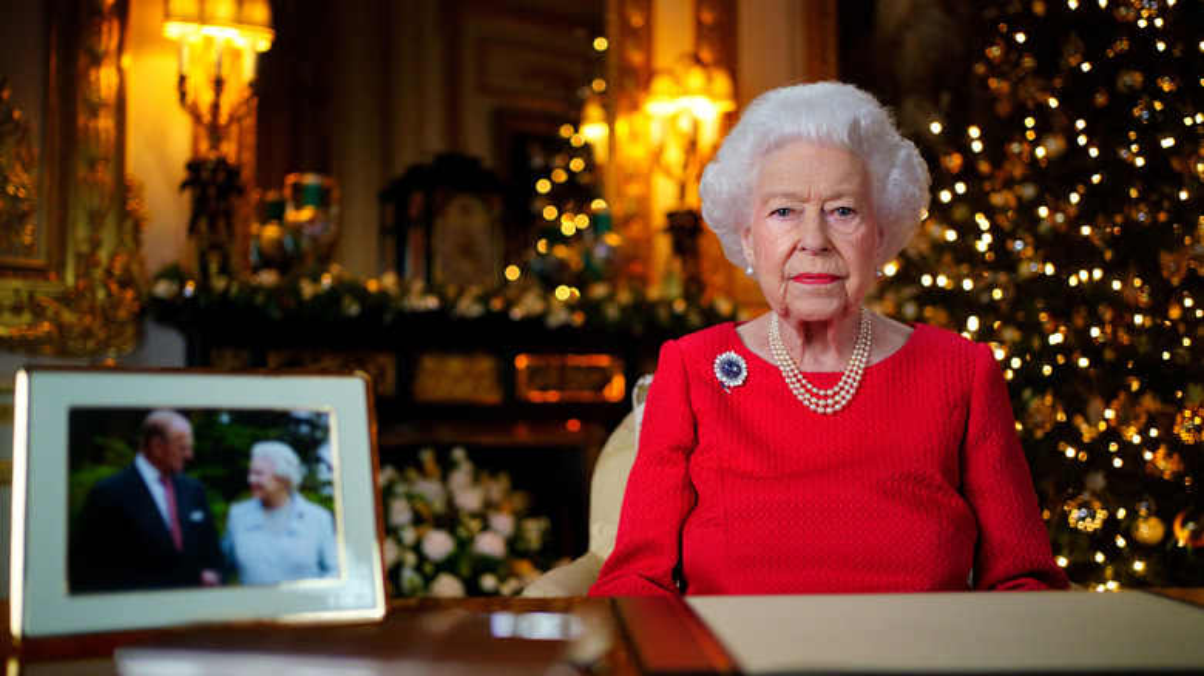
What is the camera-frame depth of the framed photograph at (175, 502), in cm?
90.6
